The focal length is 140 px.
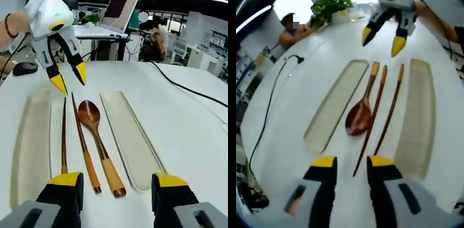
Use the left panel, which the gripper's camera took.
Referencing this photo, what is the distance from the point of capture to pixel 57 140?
196mm

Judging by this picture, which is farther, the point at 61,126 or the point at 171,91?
the point at 171,91

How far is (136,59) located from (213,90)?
5.619 feet

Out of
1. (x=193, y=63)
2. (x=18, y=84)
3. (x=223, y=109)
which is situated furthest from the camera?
(x=193, y=63)

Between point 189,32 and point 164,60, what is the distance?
337.1 centimetres

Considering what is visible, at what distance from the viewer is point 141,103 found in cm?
30.6

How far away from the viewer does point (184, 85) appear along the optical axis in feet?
1.456

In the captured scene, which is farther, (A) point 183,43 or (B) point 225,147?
(A) point 183,43

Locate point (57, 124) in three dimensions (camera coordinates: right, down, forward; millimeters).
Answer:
(-100, 18, 223)

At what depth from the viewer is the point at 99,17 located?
7.761 feet

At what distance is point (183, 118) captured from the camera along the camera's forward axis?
0.282 m

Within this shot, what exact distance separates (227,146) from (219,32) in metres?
5.208

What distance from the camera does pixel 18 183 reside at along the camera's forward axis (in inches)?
4.96

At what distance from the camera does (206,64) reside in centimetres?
245.5

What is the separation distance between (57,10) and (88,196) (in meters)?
0.260

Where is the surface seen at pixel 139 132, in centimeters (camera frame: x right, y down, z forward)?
(4.5, 3.3, 23.2)

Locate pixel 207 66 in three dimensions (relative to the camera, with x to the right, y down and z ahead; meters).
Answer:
(2.206, -1.130, 2.499)

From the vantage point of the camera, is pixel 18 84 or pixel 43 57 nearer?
pixel 43 57

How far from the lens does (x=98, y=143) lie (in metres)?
0.194

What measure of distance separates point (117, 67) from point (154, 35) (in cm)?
186.8

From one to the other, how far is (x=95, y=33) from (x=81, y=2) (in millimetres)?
5409

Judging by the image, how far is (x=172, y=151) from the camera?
0.672 ft

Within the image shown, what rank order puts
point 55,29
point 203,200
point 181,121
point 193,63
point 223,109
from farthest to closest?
point 193,63 > point 223,109 > point 181,121 > point 55,29 > point 203,200
